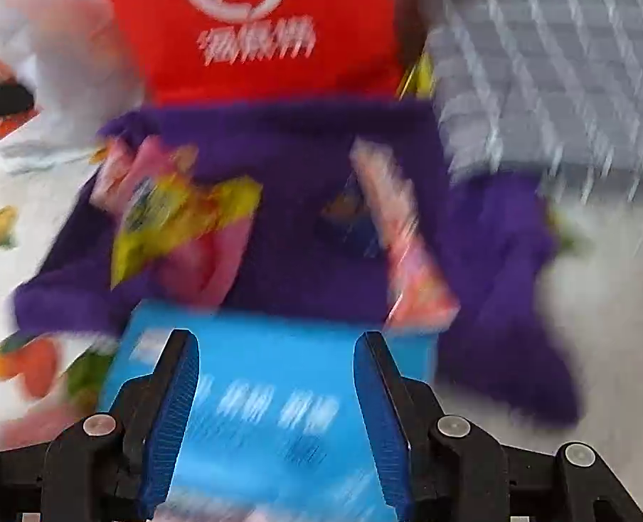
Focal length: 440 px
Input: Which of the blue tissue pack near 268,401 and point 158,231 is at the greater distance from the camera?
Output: Point 158,231.
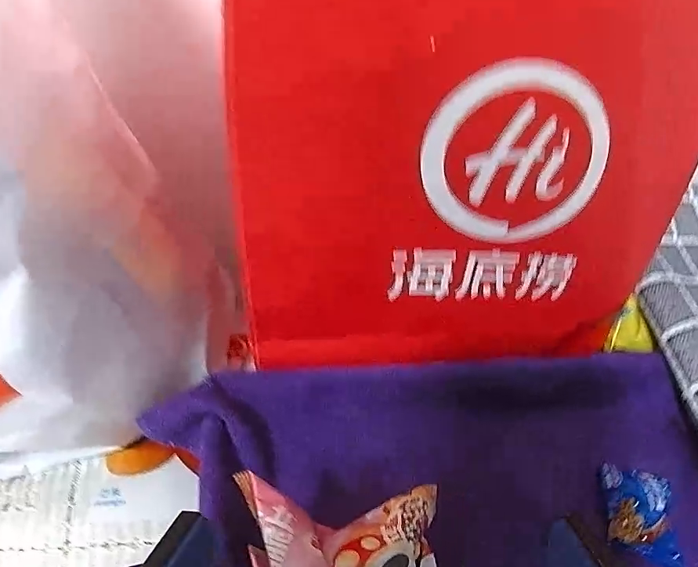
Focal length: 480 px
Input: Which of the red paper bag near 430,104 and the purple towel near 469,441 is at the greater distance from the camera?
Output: The purple towel.
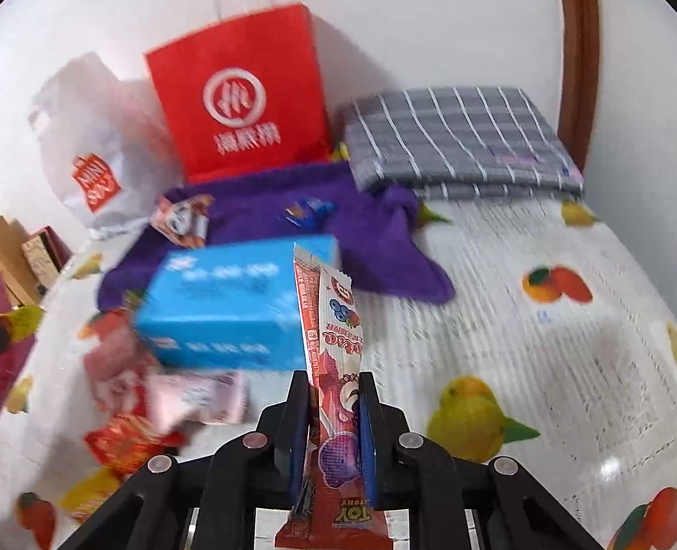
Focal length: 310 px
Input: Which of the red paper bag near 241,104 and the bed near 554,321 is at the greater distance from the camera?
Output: The red paper bag.
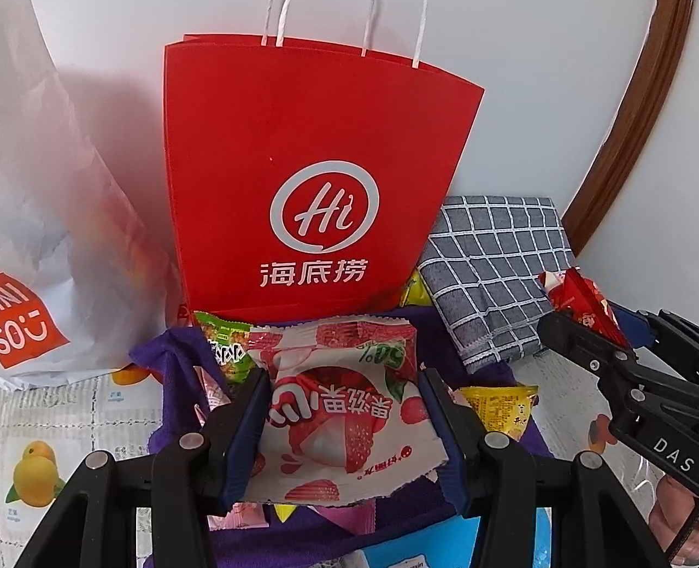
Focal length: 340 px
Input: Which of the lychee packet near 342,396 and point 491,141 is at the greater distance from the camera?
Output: Point 491,141.
